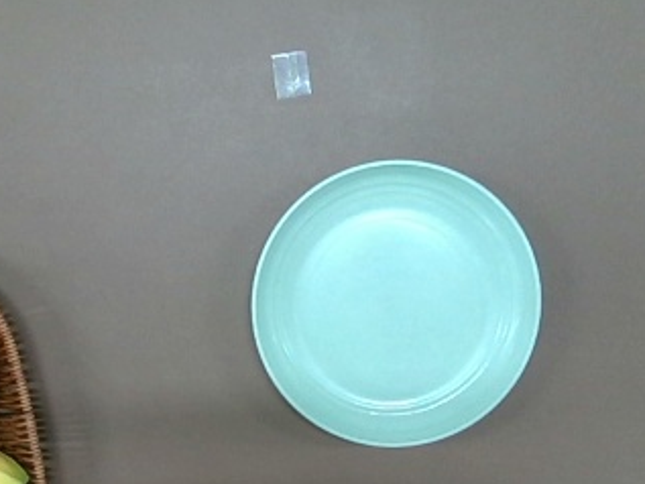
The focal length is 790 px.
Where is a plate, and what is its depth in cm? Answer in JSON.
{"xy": [397, 275], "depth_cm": 55.6}
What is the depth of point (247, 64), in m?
0.542
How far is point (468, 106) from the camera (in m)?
0.538
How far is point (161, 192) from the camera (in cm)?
56.0
